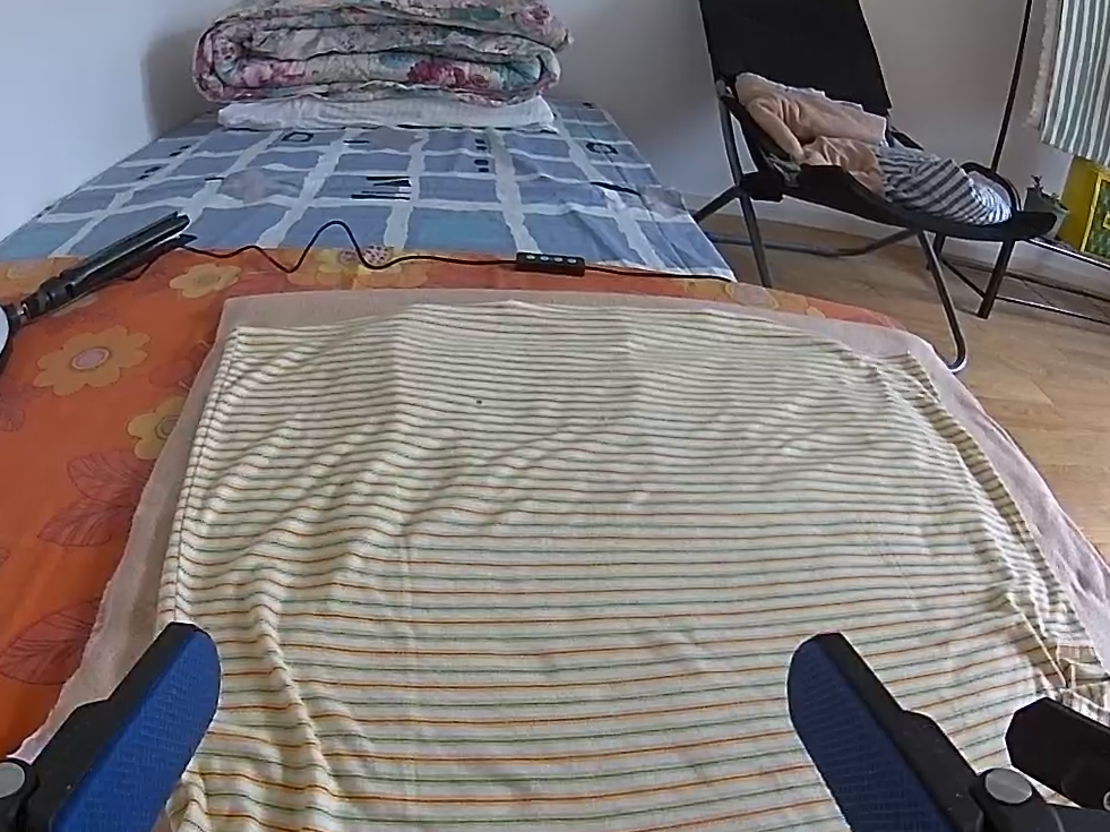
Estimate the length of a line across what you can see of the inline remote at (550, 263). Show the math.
Actual size ≈ 6.8 cm
Edge pixels: (515, 260), (586, 267)
Size in the image = √((586 - 515)² + (267 - 260)²) = 71 px
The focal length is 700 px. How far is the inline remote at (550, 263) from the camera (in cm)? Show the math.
Distance from the camera = focal length × actual size / size in the image = 700 × 6.8 / 71 = 67.0 cm
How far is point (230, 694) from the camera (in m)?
0.263
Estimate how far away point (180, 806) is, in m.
0.217
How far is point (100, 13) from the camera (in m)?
0.896
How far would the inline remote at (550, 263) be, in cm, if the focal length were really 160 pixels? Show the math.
Distance from the camera = focal length × actual size / size in the image = 160 × 6.8 / 71 = 15.3 cm
